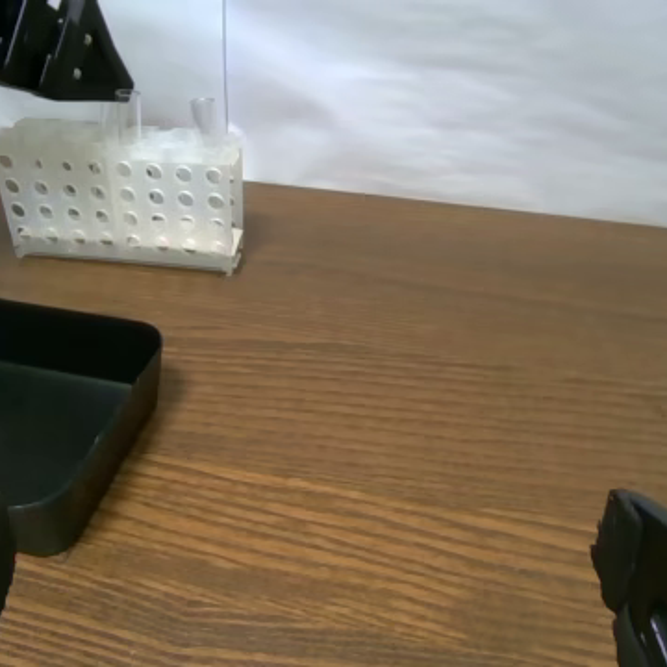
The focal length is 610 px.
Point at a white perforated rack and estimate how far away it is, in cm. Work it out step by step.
Location: (123, 191)
Endpoints: (111, 259), (122, 100)
Size in the image = sqrt((122 - 111)**2 + (259 - 100)**2) = 159 px
Physical size ~ 11.6 cm
Depth = focal length * physical size / size in the image = 610 * 11.6 / 159 = 44.5 cm
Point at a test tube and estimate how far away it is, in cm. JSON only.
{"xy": [126, 95], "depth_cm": 41.7}
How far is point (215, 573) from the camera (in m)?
0.263
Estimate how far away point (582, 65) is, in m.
0.513
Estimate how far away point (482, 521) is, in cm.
29.1
